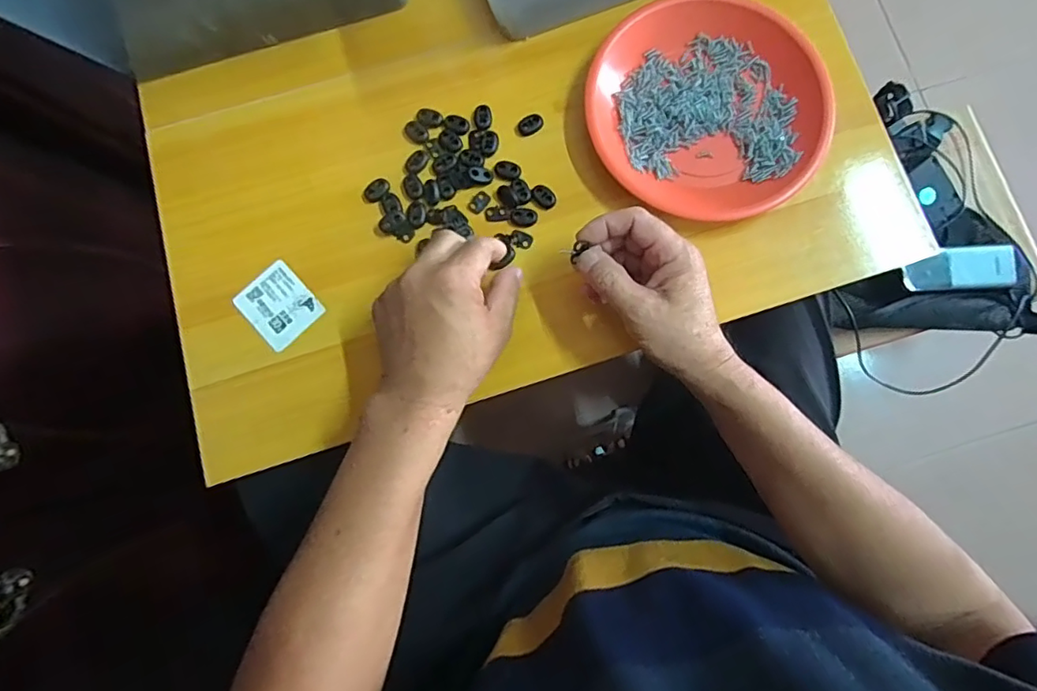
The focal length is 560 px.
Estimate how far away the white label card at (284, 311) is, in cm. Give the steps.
Opposite edges: (253, 279), (302, 334)
True size ~ 5.7 cm
Size in the image = sqrt((302 - 253)**2 + (334 - 279)**2) = 74 px
Depth = focal length * true size / size in the image = 560 * 5.7 / 74 = 43.1 cm
